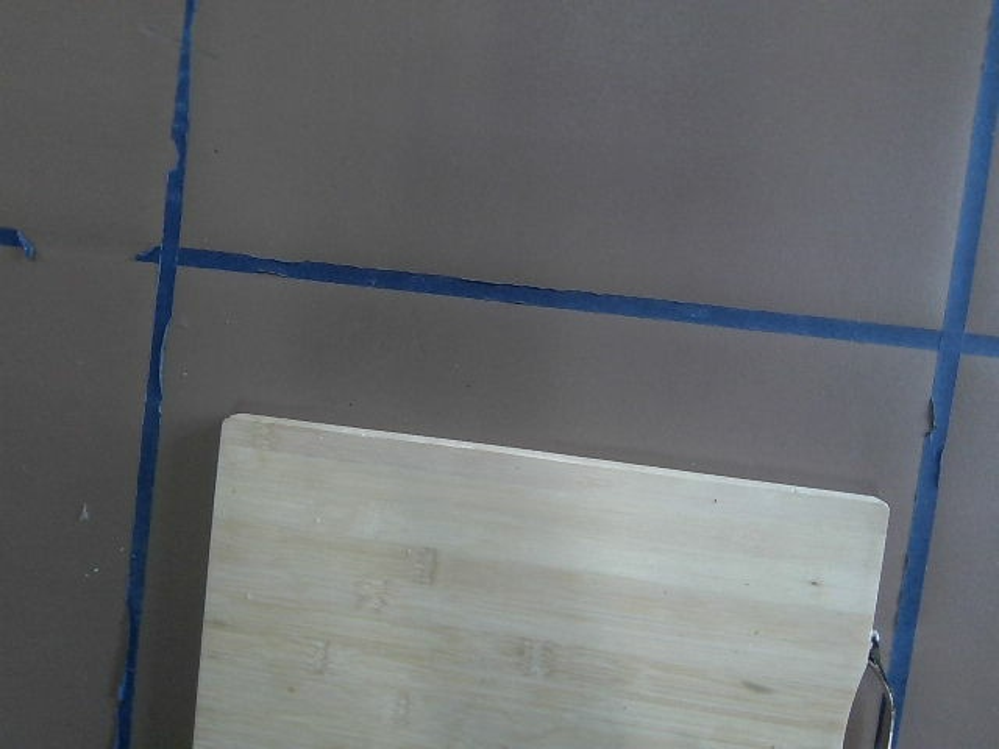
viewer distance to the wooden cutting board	36.9 centimeters
